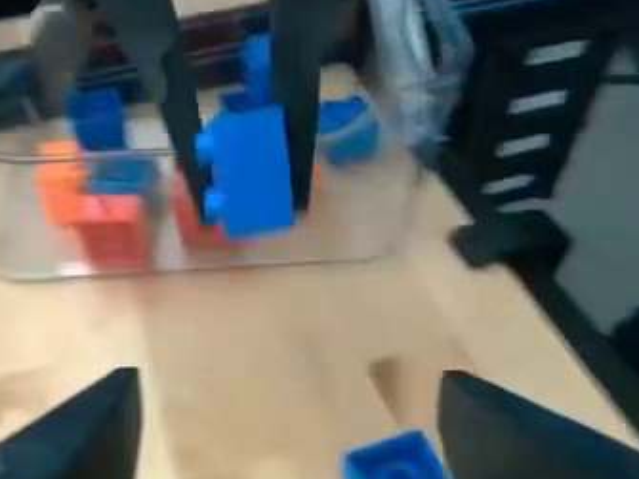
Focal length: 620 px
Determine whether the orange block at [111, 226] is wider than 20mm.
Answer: yes
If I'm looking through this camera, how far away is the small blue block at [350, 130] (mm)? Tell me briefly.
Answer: About 376mm from the camera.
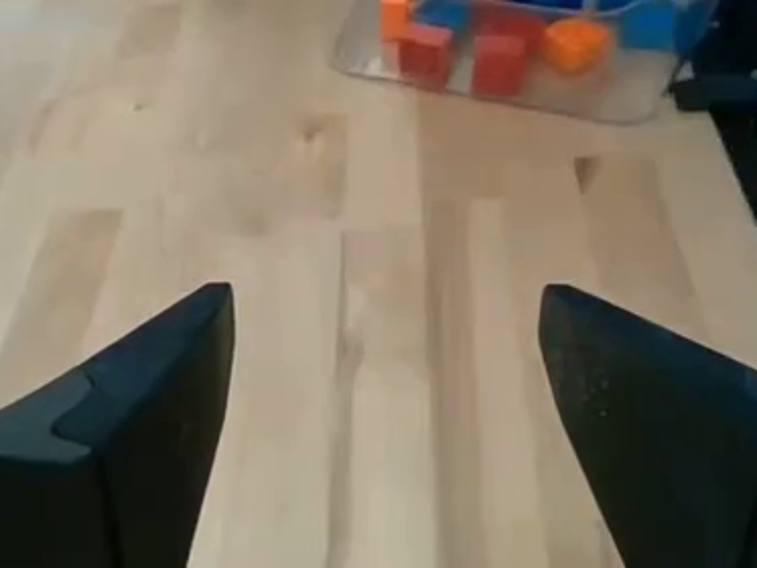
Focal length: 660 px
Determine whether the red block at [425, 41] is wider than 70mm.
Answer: no
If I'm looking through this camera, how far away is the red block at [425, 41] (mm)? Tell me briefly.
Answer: About 451mm from the camera.
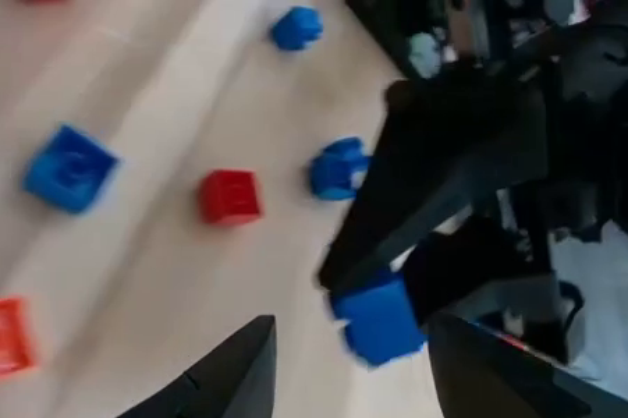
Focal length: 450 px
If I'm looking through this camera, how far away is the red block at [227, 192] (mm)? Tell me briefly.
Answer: About 287mm from the camera.
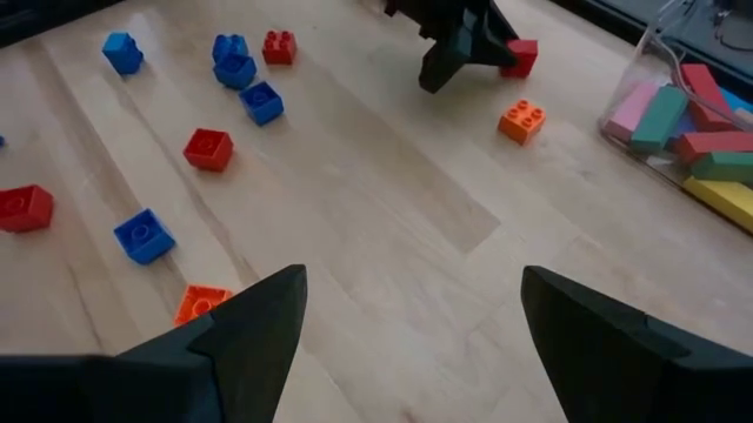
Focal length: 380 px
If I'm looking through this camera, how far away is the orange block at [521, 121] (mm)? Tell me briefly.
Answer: About 365mm from the camera.
